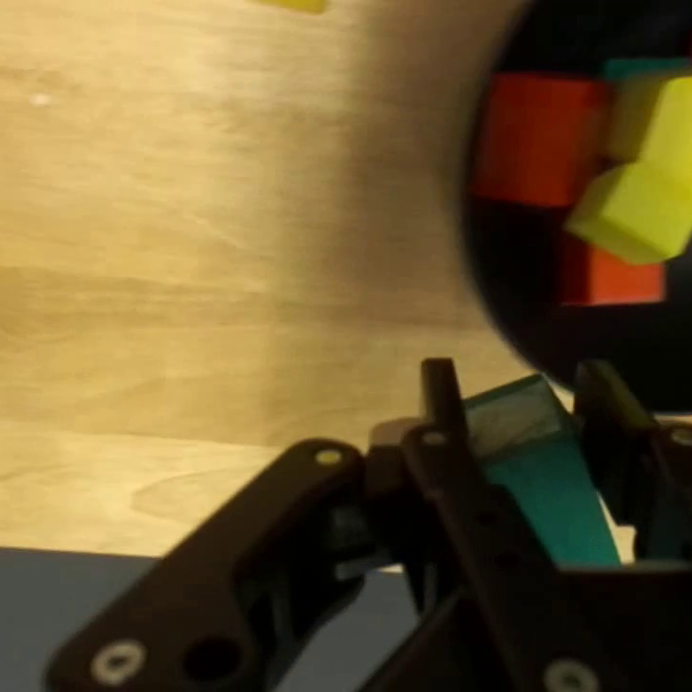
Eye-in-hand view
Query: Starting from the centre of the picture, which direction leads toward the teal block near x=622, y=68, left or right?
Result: Right
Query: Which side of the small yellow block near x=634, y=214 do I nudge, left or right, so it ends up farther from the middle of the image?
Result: Left
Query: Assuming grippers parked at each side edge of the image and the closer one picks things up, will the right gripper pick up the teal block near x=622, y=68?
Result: Yes
